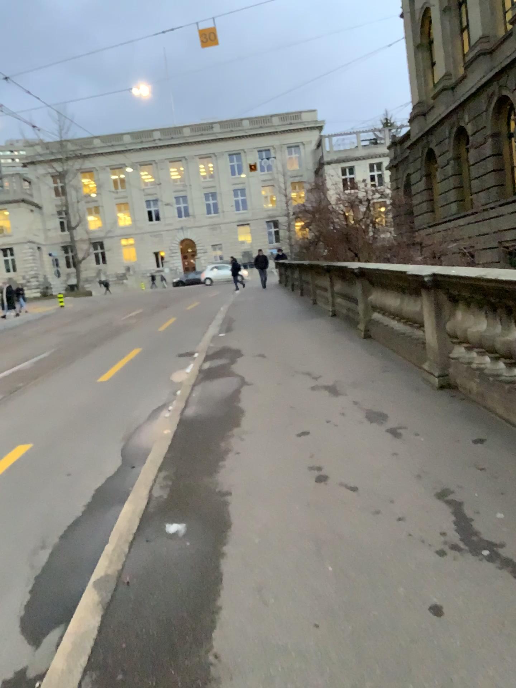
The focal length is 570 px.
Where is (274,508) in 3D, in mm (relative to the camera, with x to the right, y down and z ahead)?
(99, 982, 3291)

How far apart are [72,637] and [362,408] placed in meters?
3.04

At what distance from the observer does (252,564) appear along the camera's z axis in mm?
2738

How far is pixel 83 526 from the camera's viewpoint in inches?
142

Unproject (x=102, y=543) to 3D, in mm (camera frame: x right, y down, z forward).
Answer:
(-898, 1198, 3338)

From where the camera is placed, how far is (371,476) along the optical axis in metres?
3.51

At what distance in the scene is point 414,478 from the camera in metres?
3.38

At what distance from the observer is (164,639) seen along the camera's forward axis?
2305 millimetres

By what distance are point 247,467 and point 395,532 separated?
136cm

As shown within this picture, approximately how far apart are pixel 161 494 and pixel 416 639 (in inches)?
80.0

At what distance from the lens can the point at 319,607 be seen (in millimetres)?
2348

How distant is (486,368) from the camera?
444 cm

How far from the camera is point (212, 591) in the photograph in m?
2.57

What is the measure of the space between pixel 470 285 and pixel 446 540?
100 inches

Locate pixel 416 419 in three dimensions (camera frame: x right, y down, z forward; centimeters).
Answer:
(122, 63, 440)

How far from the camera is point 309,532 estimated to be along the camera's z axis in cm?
296
